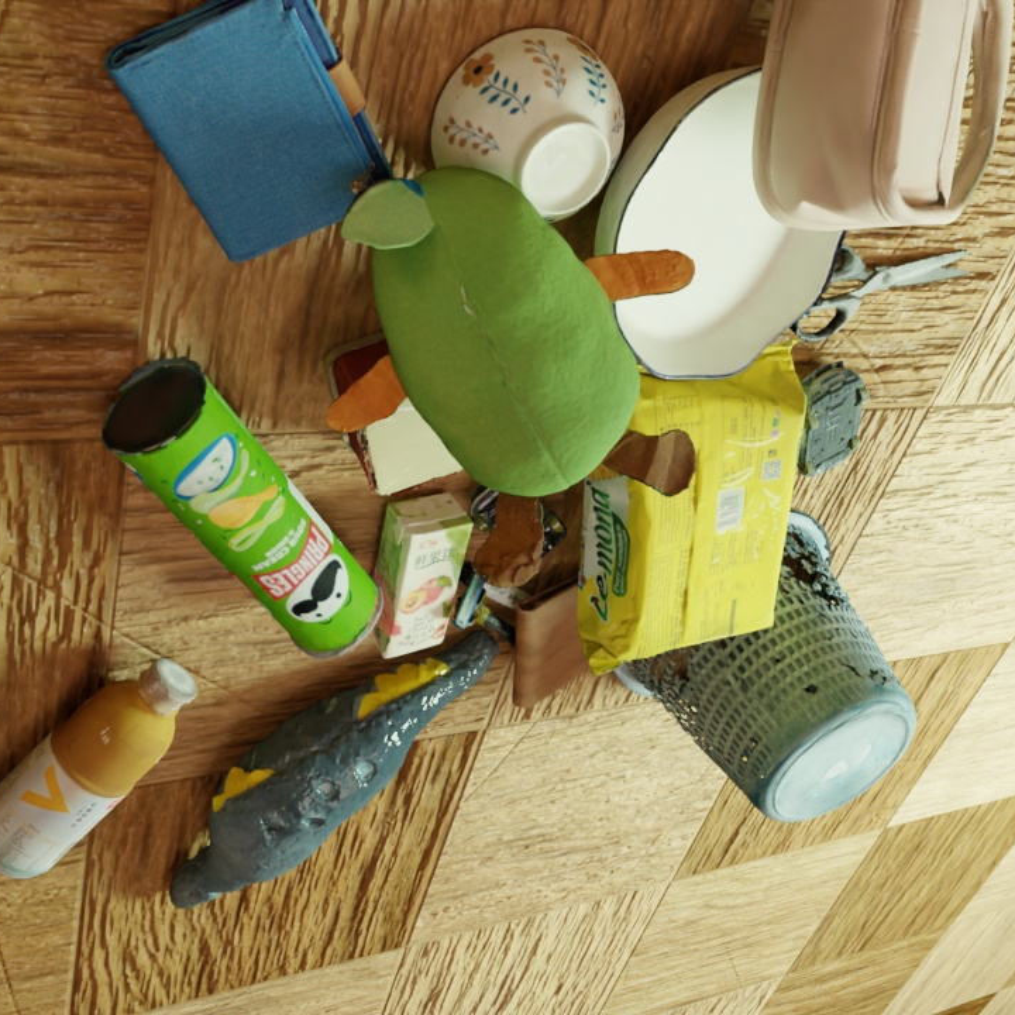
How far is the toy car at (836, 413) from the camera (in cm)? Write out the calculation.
Endpoints: (833, 363), (829, 470)
Physical span ≈ 8.5 cm
Apparent span = √((833 − 829)² + (470 − 363)²) = 107 px
Focal length ≈ 1290 px
Depth = focal length × physical span / apparent span = 1290 × 8.5 / 107 = 102.5 cm
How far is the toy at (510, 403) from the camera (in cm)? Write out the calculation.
Endpoints: (499, 177), (502, 587)
Physical span ≈ 23.1 cm
Apparent span = √((502 − 499)² + (587 − 177)²) = 410 px
Depth = focal length × physical span / apparent span = 1290 × 23.1 / 410 = 72.7 cm
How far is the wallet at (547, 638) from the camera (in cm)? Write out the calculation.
Endpoints: (574, 583), (516, 706)
Physical span ≈ 11.0 cm
Apparent span = √((574 − 516)² + (706 − 583)²) = 136 px
Depth = focal length × physical span / apparent span = 1290 × 11.0 / 136 = 104.3 cm
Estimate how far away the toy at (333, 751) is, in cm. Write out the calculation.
Endpoints: (175, 907), (485, 630)
Physical span ≈ 32.6 cm
Apparent span = √((485 − 175)² + (907 − 630)²) = 416 px
Depth = focal length × physical span / apparent span = 1290 × 32.6 / 416 = 101.1 cm
